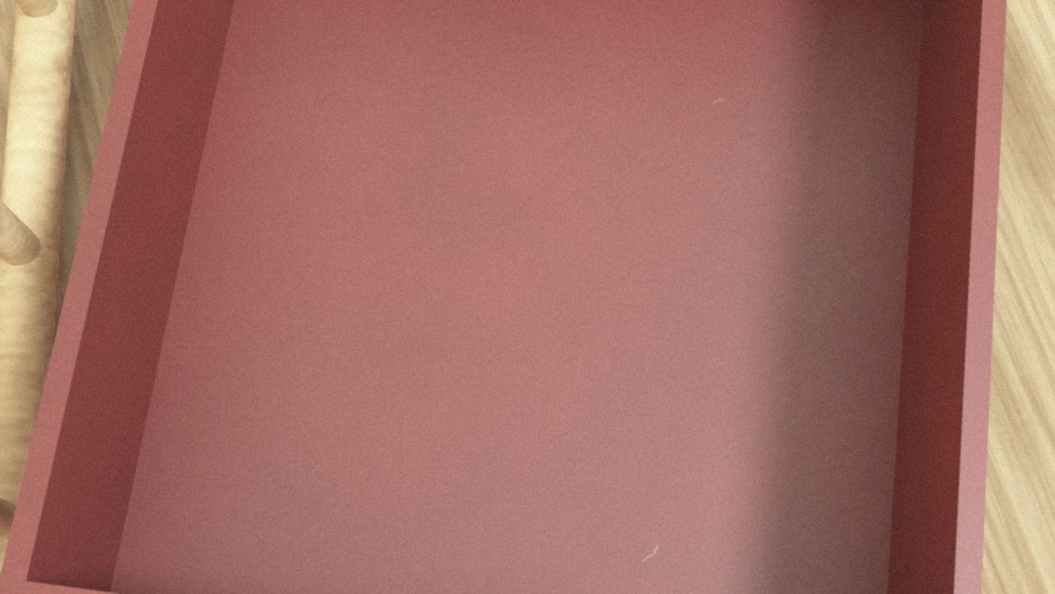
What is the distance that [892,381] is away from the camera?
0.884ft

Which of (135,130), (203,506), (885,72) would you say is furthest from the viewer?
(885,72)

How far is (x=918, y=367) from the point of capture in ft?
0.841

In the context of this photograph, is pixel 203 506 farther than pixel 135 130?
Yes

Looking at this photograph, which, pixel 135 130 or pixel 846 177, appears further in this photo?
pixel 846 177

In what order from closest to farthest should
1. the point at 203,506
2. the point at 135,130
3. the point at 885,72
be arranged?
the point at 135,130 < the point at 203,506 < the point at 885,72

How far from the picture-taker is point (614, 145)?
0.283 meters

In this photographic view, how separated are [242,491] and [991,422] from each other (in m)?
0.139

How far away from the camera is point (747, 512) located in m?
0.263

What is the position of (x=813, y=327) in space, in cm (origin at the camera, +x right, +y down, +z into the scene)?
(5.4, 0.6, 27.2)

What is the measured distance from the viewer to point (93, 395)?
0.236 m

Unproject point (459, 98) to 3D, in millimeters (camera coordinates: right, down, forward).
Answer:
(-13, -39, 286)

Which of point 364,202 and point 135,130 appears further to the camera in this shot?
point 364,202

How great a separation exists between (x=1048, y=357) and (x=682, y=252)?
2.82 inches

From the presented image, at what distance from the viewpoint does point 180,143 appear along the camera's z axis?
0.877 feet

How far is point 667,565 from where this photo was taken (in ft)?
0.853

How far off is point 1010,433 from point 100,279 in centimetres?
16.5

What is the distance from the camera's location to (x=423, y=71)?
288mm

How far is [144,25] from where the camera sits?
24.3cm

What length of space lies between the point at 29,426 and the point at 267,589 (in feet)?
0.169

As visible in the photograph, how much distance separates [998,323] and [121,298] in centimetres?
16.1

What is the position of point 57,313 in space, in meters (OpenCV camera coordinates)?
(-0.089, 0.003, 0.277)

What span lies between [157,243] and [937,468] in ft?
0.460
